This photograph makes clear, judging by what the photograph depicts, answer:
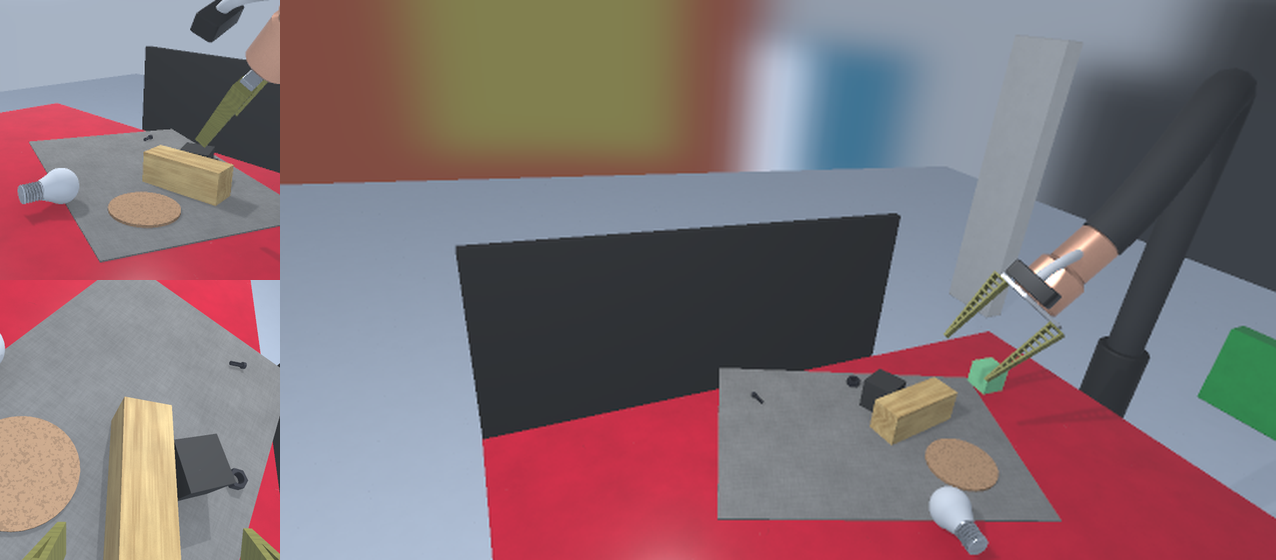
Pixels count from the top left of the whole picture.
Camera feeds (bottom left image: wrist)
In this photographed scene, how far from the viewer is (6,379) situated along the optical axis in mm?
256

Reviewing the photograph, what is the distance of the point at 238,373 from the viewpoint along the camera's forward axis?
373 mm

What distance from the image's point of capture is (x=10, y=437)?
230 millimetres

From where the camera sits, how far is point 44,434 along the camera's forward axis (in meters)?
0.241

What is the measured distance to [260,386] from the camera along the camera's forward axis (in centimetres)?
37.5

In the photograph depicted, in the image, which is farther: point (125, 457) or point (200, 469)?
point (200, 469)

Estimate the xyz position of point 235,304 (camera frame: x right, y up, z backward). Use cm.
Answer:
(15.9, 19.3, -45.1)

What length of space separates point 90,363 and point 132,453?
13.3cm

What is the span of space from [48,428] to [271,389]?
304 mm

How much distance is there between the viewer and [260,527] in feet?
0.916

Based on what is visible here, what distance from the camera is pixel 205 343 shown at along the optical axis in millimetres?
377

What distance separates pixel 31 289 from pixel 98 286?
8.6cm

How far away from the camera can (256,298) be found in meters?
2.282

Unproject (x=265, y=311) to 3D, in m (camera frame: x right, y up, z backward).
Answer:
(1.030, 0.896, -2.238)

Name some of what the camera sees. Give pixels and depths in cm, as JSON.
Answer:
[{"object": "coaster", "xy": [15, 473], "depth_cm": 21.9}, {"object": "nut", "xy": [240, 479], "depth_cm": 29.0}, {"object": "block", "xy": [141, 484], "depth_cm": 20.3}, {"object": "bolt", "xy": [238, 364], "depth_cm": 37.0}, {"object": "cube", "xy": [201, 466], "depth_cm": 23.0}]

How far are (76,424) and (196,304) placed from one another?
0.916 ft
